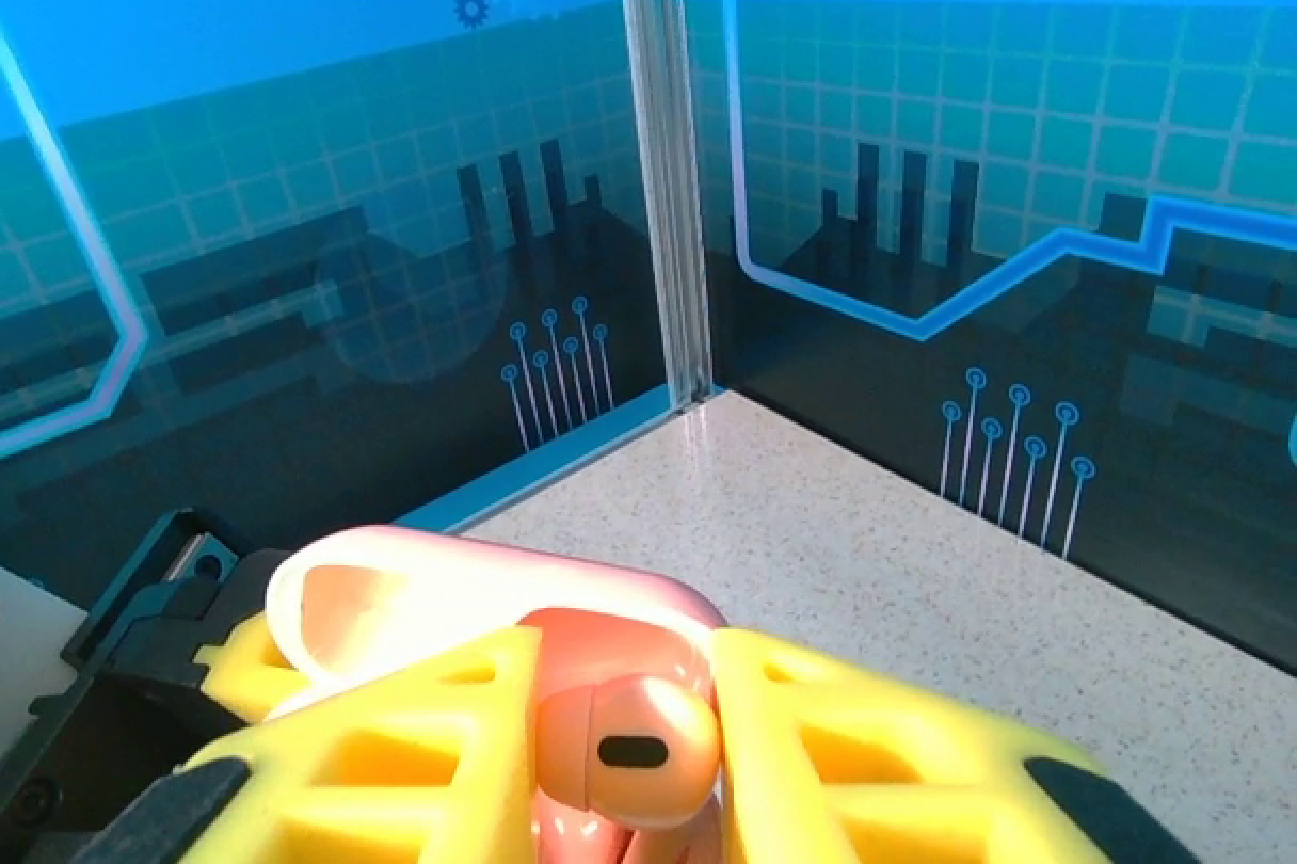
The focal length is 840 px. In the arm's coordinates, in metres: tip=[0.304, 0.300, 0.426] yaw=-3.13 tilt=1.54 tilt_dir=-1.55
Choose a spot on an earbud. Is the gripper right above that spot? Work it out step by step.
Earbud: at (626, 747)
Where the gripper would land: (629, 670)
Error right in the picture ≈ 0.000 m
Error up in the picture ≈ -0.011 m
Picture right, in the arm's axes = (cos(yaw), sin(yaw)) = (cos(-3.13), sin(-3.13)) = (-1.000, -0.012)
Picture up, in the arm's axes = (-sin(yaw), cos(yaw)) = (0.012, -1.000)
Move = error right × picture right + error up × picture up = 0.000 × (-1.000, -0.012) + (-0.011) × (0.012, -1.000) = (0.000, 0.011) m
Target = tip + move = (0.304, 0.300) + (0.000, 0.011) = (0.304, 0.311) m
Distance to move = √(0.000² + 0.011²) = 0.011 m
Lined up (within 0.02 m)? 0.011 < 0.02, so yes
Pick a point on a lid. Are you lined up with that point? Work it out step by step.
Lid: at (466, 587)
Where the gripper would land: (629, 670)
Error right in the picture ≈ -0.019 m
Error up in the picture ≈ 0.010 m
Picture right, in the arm's axes = (cos(yaw), sin(yaw)) = (cos(-3.13), sin(-3.13)) = (-1.000, -0.012)
Picture up, in the arm's axes = (-sin(yaw), cos(yaw)) = (0.012, -1.000)
Move = error right × picture right + error up × picture up = -0.019 × (-1.000, -0.012) + 0.010 × (0.012, -1.000) = (0.019, -0.010) m
Target = tip + move = (0.304, 0.300) + (0.019, -0.010) = (0.323, 0.290) m
Distance to move = √(0.019² + (-0.010)²) = 0.021 m
Lined up (within 0.02 m)? 0.021 ≥ 0.02, so no
